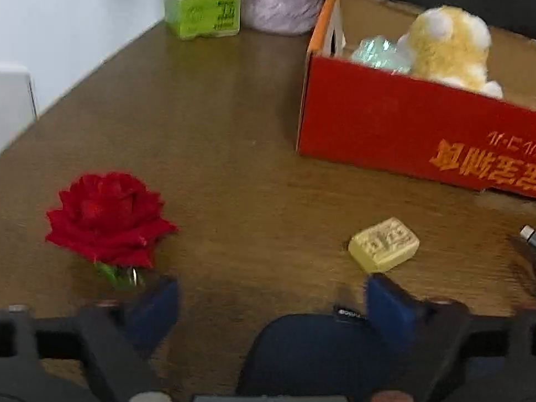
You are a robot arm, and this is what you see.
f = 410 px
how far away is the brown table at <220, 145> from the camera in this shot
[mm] ~268mm
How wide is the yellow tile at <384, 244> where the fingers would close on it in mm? ~24mm
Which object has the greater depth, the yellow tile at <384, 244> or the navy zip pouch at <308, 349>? the yellow tile
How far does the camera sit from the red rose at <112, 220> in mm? ~168mm
